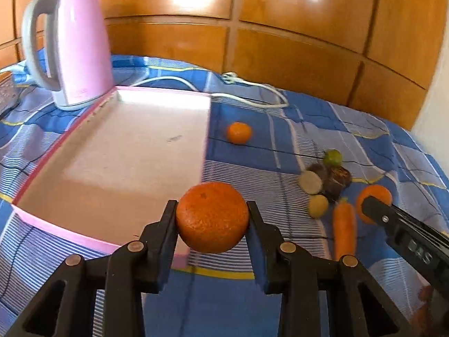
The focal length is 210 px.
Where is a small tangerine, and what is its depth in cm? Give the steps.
Pixel: (239, 132)
Opposite edges: (226, 133), (252, 133)
Size in pixels = 252 - 226 = 26 px
True size: about 3.9 cm
Depth = focal length * true size / size in pixels = 210 * 3.9 / 26 = 31.5 cm
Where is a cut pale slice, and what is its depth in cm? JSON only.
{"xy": [311, 182], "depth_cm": 24.3}
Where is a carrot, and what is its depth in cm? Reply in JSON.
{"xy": [343, 229], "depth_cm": 18.3}
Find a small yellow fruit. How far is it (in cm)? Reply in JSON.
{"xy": [317, 205], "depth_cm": 21.4}
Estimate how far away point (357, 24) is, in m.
0.393
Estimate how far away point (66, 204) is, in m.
0.185
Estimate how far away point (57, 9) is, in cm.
22.7
